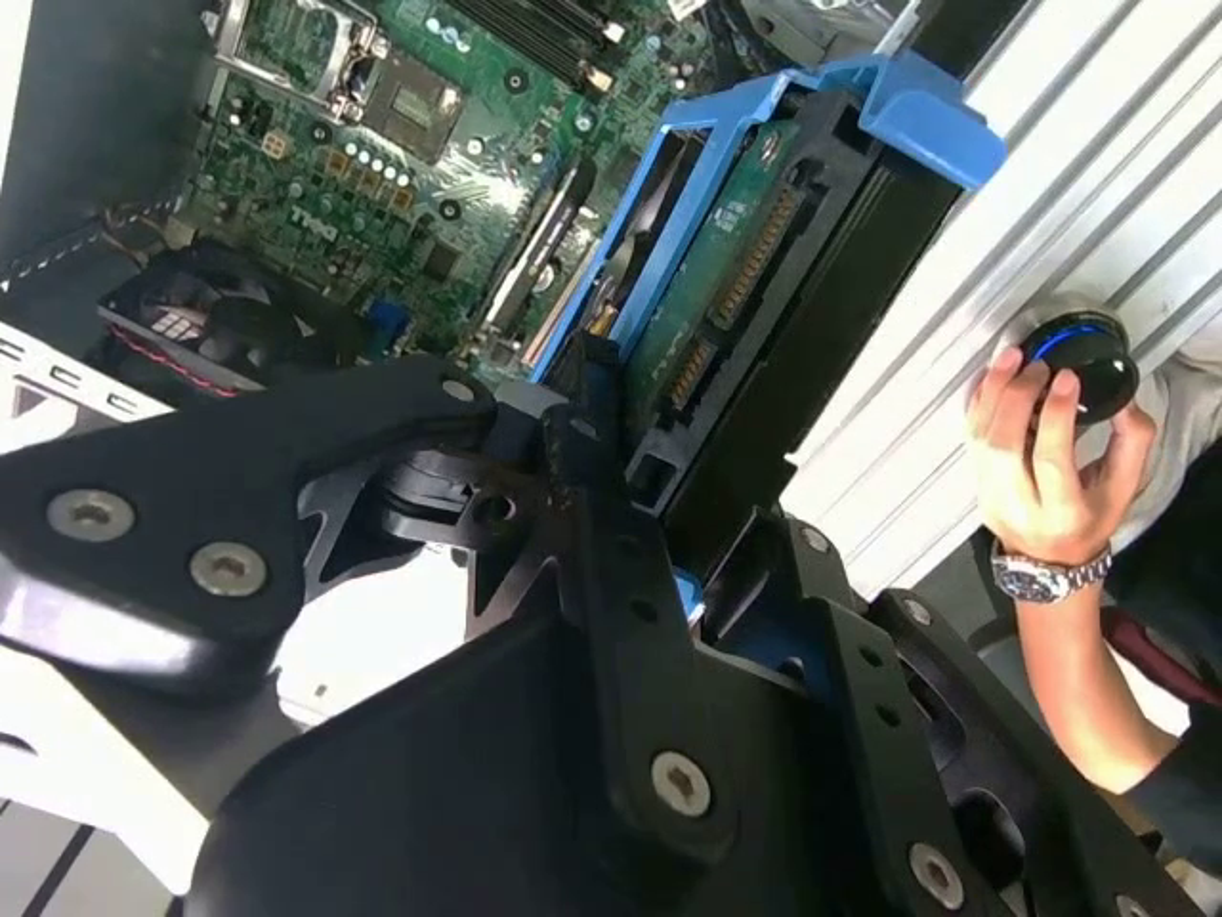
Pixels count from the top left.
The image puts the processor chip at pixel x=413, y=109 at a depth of 379mm.
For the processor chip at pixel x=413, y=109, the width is 42mm.
